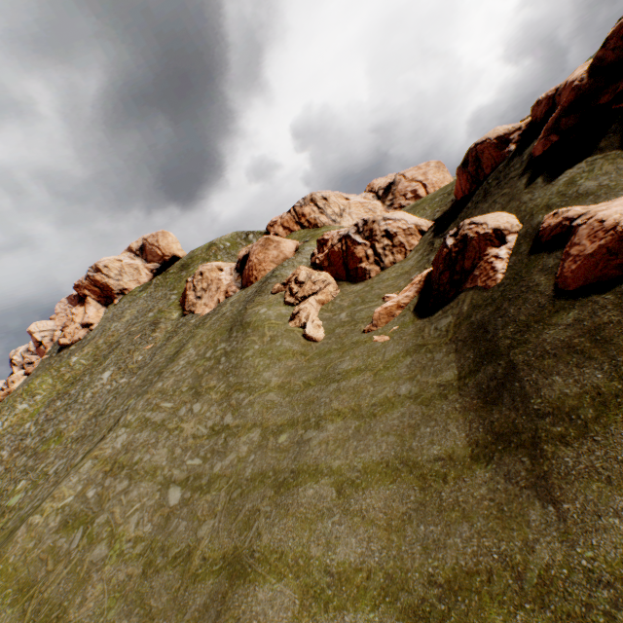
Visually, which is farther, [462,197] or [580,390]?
[462,197]

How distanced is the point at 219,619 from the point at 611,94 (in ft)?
81.5

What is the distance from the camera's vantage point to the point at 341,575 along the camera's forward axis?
8297mm

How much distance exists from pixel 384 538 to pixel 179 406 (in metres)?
19.1

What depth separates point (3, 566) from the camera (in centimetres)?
1700

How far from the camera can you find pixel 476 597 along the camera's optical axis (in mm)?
6191

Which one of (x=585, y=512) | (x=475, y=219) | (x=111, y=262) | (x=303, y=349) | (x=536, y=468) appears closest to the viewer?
(x=585, y=512)

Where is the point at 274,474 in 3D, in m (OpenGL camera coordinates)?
(-1.60, -6.97, -13.32)

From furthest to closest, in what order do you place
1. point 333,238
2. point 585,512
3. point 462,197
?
1. point 333,238
2. point 462,197
3. point 585,512

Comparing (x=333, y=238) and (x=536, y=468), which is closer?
(x=536, y=468)

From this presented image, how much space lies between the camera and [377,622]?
708 centimetres

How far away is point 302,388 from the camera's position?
18656 millimetres

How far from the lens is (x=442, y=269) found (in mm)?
16844

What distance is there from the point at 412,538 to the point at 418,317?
1149 cm

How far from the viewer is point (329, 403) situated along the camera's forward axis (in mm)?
15648

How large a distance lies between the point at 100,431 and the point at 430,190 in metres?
60.0

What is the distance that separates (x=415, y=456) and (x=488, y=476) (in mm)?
2463

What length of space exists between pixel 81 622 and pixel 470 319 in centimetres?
2000

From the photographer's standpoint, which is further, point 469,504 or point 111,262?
point 111,262

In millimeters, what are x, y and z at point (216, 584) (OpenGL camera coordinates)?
(-3133, -9012, -10281)

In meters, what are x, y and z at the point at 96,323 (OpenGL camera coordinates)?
(-47.46, -2.69, -68.88)

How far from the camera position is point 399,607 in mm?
6973

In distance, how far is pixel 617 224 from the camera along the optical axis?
8.70 meters
